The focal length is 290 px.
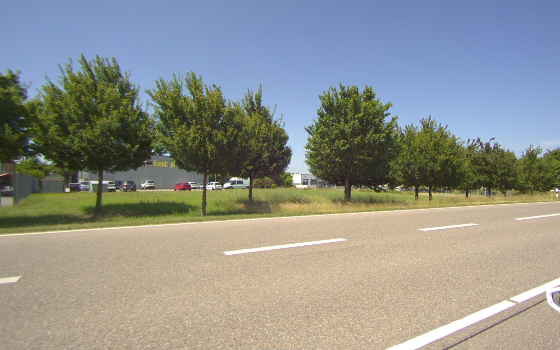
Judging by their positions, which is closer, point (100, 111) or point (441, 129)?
point (100, 111)

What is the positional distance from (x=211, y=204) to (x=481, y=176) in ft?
87.9

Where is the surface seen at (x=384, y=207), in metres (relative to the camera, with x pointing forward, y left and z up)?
(13.78, -4.92, -1.41)

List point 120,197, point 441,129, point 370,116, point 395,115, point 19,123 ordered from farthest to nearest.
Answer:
point 441,129 > point 120,197 > point 395,115 > point 370,116 > point 19,123

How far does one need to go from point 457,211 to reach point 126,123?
19090 mm

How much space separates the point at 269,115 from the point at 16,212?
52.7 feet

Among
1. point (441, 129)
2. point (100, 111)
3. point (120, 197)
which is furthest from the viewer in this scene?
point (441, 129)

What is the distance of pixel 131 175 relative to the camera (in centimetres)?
5630

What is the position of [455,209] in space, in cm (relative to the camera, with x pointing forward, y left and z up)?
(1361, -820, -149)

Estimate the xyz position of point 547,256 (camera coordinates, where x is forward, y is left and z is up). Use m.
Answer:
(5.62, -5.20, -1.49)

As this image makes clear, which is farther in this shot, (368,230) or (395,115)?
(395,115)

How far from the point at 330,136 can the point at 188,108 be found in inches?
341

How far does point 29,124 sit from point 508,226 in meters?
17.3

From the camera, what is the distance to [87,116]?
14.9m

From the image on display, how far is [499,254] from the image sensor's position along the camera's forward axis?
5767mm

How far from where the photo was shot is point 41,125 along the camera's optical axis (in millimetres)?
14164

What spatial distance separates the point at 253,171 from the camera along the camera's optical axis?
21.9 metres

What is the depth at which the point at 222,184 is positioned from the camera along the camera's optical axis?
188ft

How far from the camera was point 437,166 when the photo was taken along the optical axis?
75.2 ft

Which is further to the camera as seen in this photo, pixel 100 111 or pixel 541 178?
pixel 541 178

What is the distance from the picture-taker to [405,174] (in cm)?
2610

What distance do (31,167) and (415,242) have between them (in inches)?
2558

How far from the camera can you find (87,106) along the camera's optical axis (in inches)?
583
